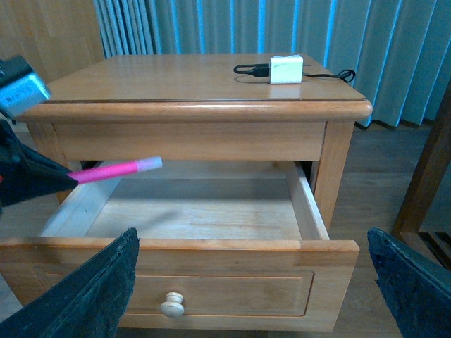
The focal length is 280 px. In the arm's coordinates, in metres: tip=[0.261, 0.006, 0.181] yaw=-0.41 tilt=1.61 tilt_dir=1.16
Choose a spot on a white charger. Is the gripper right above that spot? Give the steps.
White charger: at (286, 68)
Spot straight below the gripper: below the picture
Error right in the picture: about 0.082 m
Error up in the picture: about 0.362 m
Picture right, in the arm's axes = (cos(yaw), sin(yaw)) = (cos(-0.41), sin(-0.41)) = (0.917, -0.399)
Picture up, in the arm's axes = (-sin(yaw), cos(yaw)) = (0.399, 0.917)
Move = error right * picture right + error up * picture up = 0.082 * (0.917, -0.399) + 0.362 * (0.399, 0.917) = (0.220, 0.299) m
New position = tip + move = (0.261, 0.006) + (0.220, 0.299) = (0.481, 0.305) m
Distance to move = sqrt(0.220^2 + 0.299^2) = 0.371 m
Lined up (within 0.02 m)? 0.371 >= 0.02, so no
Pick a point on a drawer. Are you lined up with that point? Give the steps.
Drawer: at (212, 210)
Spot straight below the gripper: below the picture
Error right in the picture: about -0.037 m
Error up in the picture: about 0.312 m
Picture right, in the arm's axes = (cos(yaw), sin(yaw)) = (cos(-0.41), sin(-0.41)) = (0.917, -0.399)
Picture up, in the arm's axes = (-sin(yaw), cos(yaw)) = (0.399, 0.917)
Move = error right * picture right + error up * picture up = -0.037 * (0.917, -0.399) + 0.312 * (0.399, 0.917) = (0.091, 0.301) m
New position = tip + move = (0.261, 0.006) + (0.091, 0.301) = (0.352, 0.307) m
Distance to move = sqrt(0.091^2 + 0.301^2) = 0.314 m
Lined up (within 0.02 m)? 0.314 >= 0.02, so no
